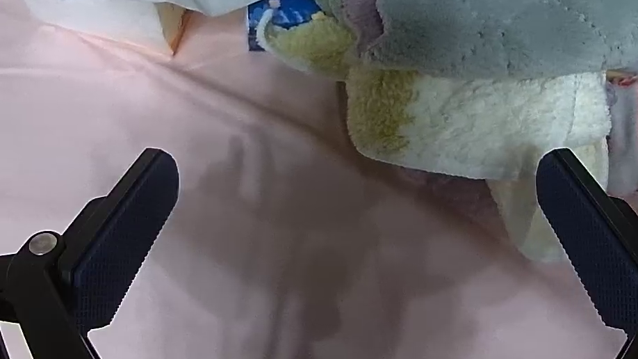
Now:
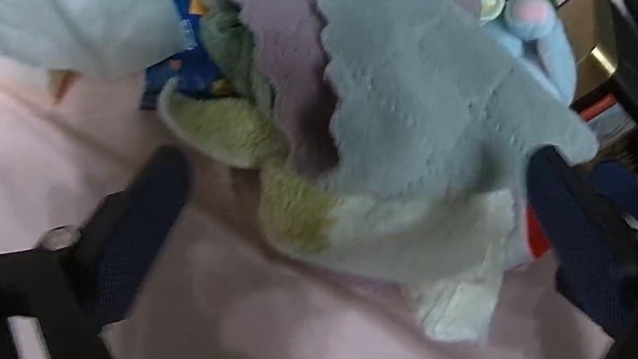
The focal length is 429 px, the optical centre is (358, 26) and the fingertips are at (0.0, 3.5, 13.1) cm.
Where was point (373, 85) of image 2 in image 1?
out of view
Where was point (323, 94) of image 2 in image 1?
out of view
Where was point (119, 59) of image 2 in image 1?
[220, 0]
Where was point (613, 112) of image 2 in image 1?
out of view
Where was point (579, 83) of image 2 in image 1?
out of view
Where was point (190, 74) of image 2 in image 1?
[289, 10]
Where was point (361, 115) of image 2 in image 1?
out of view
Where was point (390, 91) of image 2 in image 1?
out of view
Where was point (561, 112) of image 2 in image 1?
out of view
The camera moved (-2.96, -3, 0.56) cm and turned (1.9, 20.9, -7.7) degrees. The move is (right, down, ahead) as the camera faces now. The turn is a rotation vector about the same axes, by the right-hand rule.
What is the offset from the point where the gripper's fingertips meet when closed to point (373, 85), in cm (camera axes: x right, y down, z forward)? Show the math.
Same point in image 1: out of view, so can't triangulate
Depth by eye ≈ 12.4 cm
Right of the camera = (x − centre x) × depth / focal length = (373 − 358) × 12.4 / 429 = 0.4 cm
Down from the camera = (y − centre y) × depth / focal length = (85 − 26) × 12.4 / 429 = 1.7 cm
Offset = (right, down, depth) − fingertips = (0.4, 1.7, 12.4) − (0.0, 3.5, 13.1) = (0.4, -1.8, -0.7) cm
If I closed now, would that point be between the fingertips? no
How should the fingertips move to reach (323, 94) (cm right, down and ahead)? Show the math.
Same point in image 1: out of view, so can't triangulate
Depth by eye ≈ 12.7 cm
Right of the camera = (x − centre x) × depth / focal length = (323 − 358) × 12.7 / 429 = -1.0 cm
Down from the camera = (y − centre y) × depth / focal length = (94 − 26) × 12.7 / 429 = 2.0 cm
Offset = (right, down, depth) − fingertips = (-1.0, 2.0, 12.7) − (0.0, 3.5, 13.1) = (-1.0, -1.5, -0.4) cm
If I closed now, would that point be between the fingertips? maybe
